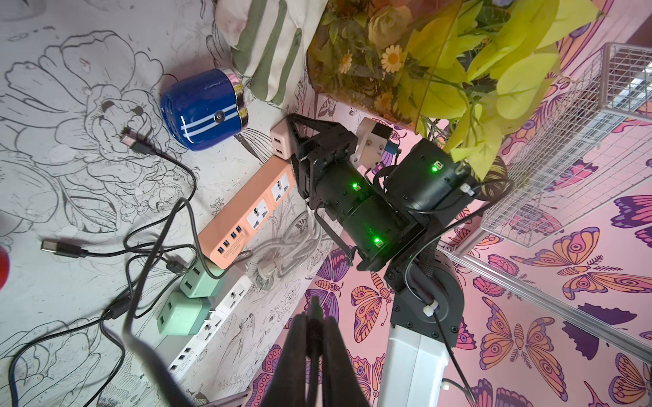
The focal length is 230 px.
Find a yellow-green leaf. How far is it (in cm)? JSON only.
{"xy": [517, 86], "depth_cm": 19.5}
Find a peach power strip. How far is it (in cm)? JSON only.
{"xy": [225, 236], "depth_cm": 27.5}
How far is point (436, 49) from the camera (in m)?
0.223
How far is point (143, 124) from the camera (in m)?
0.182
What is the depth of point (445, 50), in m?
0.219
